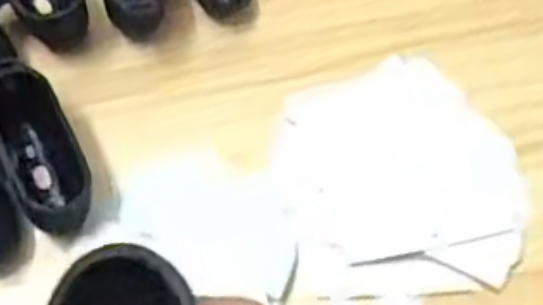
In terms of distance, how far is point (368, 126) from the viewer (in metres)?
0.41

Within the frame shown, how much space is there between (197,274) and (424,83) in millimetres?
129

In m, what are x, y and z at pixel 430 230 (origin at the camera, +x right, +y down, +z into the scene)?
(0.062, 0.030, 0.376)

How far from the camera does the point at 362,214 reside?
1.271 ft

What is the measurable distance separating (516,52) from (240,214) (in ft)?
0.46

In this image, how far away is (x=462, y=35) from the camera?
0.42 meters

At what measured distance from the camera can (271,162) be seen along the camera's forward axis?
40.1 centimetres

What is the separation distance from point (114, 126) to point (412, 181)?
0.13 metres

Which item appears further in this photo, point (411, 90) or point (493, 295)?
point (411, 90)

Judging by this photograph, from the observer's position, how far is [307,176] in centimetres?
39.7

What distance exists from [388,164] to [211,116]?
0.257 ft

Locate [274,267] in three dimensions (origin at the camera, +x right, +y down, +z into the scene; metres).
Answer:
(0.001, 0.045, 0.375)

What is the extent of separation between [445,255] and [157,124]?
0.13 metres

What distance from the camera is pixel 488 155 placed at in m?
0.40

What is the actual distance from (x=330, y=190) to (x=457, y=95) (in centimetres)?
7.0

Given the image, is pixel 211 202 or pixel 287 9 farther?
pixel 287 9

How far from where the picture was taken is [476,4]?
426 mm

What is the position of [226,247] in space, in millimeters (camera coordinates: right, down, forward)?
(-18, 37, 379)

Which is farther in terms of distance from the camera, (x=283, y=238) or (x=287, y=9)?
(x=287, y=9)

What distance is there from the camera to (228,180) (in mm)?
396

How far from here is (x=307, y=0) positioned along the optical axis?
17.02 inches
